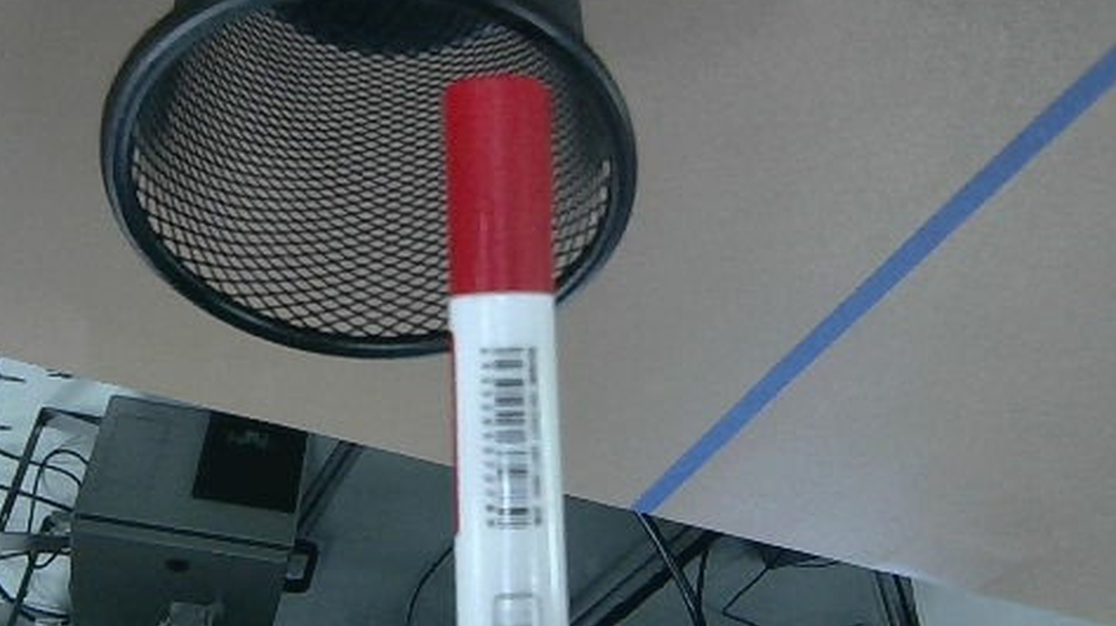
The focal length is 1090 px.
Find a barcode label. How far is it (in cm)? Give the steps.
Location: (509, 368)
Edge pixels: (507, 349), (514, 528)
Span in the image = sqrt((514 - 507)^2 + (528 - 349)^2) = 179 px
Actual span ≈ 2.3 cm
Depth = focal length * actual span / span in the image = 1090 * 2.3 / 179 = 14.0 cm
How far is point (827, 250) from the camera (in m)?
0.347
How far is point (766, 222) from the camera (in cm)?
33.8
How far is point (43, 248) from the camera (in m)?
0.349
